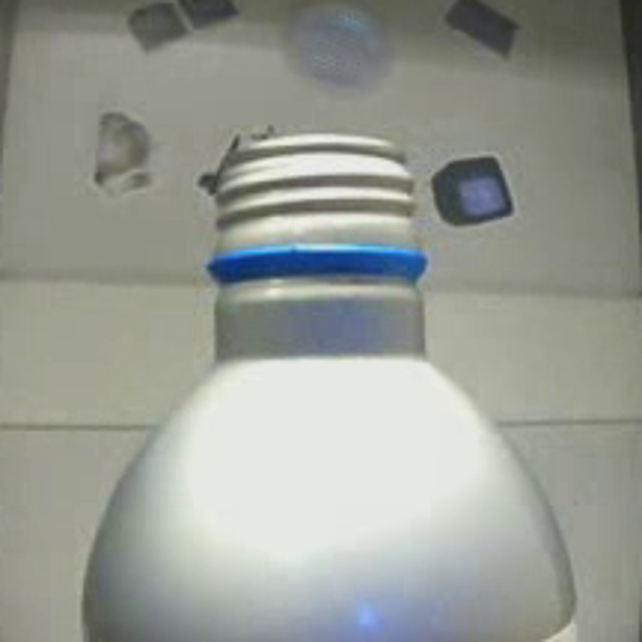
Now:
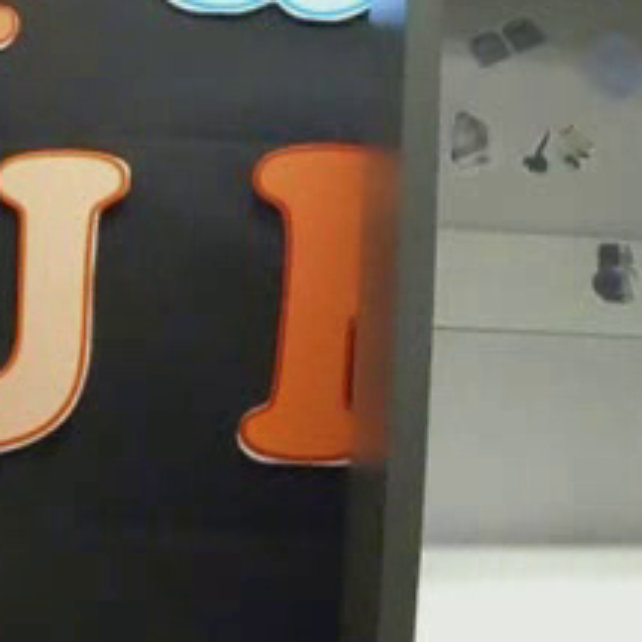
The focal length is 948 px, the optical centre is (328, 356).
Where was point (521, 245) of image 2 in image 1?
[200, 296]
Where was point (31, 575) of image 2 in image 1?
out of view
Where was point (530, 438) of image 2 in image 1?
hidden
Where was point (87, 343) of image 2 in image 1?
out of view
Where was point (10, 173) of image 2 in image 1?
out of view
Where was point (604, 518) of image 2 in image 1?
out of view
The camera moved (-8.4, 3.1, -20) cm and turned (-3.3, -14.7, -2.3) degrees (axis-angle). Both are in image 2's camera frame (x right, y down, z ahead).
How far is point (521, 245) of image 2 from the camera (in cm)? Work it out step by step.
Match in image 1: (200, 296)
Lens distortion: too large to triangulate
Depth by eye ≈ 65.5 cm
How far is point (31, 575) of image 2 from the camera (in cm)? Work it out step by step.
Match in image 1: out of view, so can't triangulate
Depth by eye ≈ 81.3 cm
